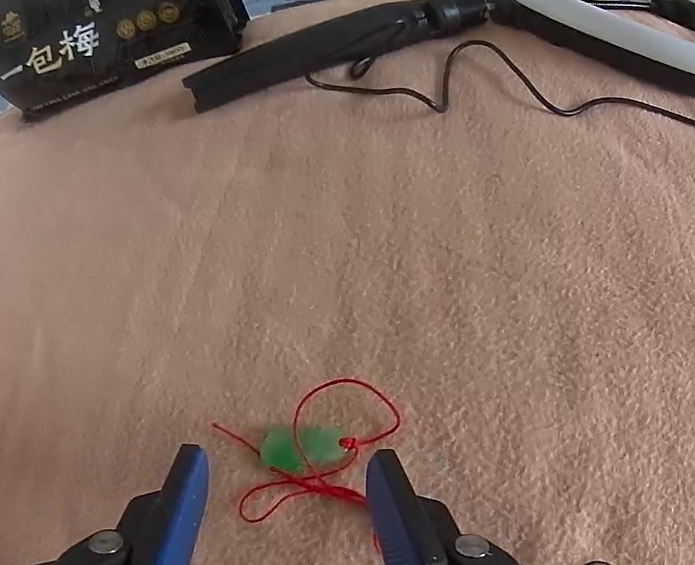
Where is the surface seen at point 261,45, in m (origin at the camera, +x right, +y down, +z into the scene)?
(-0.050, -0.155, 0.266)

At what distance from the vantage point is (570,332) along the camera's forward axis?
0.158m

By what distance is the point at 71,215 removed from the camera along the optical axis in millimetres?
255

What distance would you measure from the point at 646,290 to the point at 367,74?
199 millimetres

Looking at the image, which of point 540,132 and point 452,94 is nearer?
point 540,132

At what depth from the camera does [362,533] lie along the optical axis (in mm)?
133

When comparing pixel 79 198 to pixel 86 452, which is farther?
pixel 79 198

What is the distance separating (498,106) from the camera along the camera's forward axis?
0.760 feet

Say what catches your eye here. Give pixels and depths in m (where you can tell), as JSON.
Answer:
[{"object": "black printed pouch", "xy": [104, 19], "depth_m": 0.284}, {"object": "ring light", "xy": [641, 19]}, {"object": "red cord", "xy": [302, 447]}, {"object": "pink blanket", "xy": [499, 340], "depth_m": 0.162}]

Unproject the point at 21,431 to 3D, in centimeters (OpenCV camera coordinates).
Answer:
(-16.0, 7.1, 17.6)

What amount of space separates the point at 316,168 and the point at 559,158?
0.404ft

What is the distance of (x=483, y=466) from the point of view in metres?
0.139

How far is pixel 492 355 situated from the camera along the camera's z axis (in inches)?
6.26

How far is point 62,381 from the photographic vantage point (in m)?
0.187

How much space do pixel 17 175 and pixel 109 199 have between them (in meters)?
0.147

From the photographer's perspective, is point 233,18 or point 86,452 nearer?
point 86,452

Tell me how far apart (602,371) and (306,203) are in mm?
148

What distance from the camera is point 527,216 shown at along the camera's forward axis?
0.190 metres
